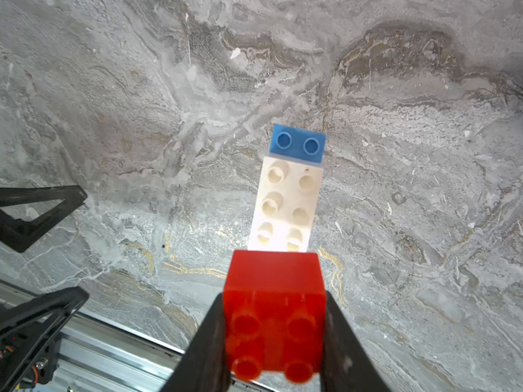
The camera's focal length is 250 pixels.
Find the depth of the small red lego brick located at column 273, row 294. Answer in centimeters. It's roughly 7.8 centimeters from the lens.
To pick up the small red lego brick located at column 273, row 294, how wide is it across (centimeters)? Approximately 3.1 centimeters.
